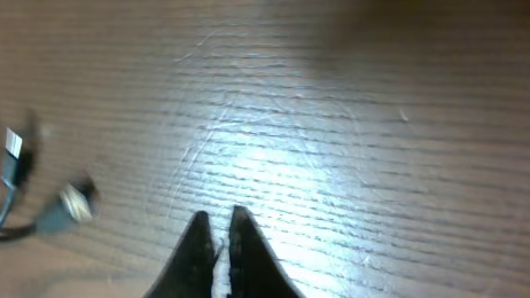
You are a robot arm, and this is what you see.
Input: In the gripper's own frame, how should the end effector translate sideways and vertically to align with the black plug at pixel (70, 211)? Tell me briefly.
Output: Shift 76 mm left and 60 mm down.
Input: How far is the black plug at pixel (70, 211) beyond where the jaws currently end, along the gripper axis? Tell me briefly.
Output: 86 mm more.
